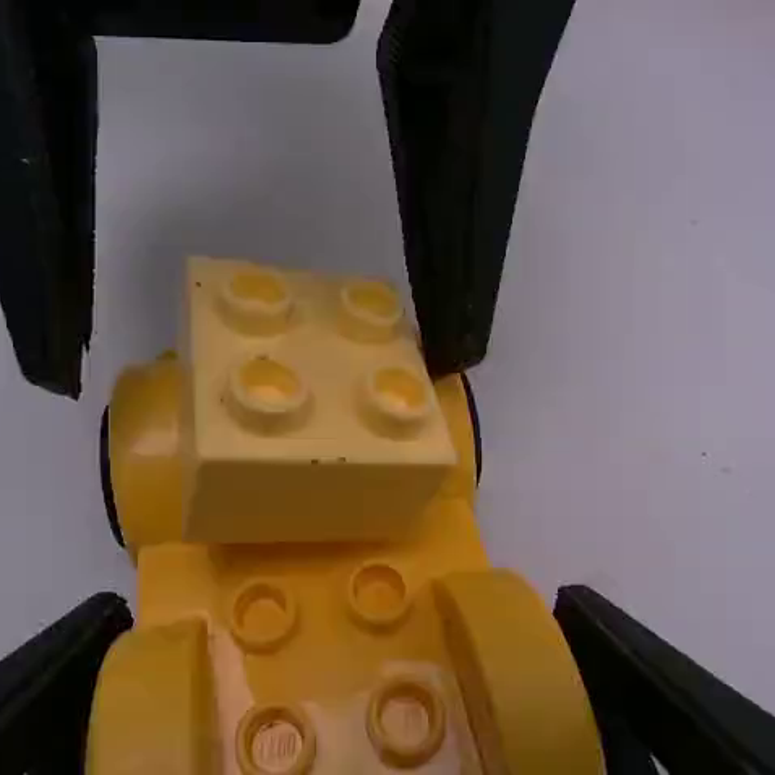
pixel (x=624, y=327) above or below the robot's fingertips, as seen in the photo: above
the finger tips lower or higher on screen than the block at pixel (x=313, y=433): lower
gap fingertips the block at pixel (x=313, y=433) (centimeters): 3.4
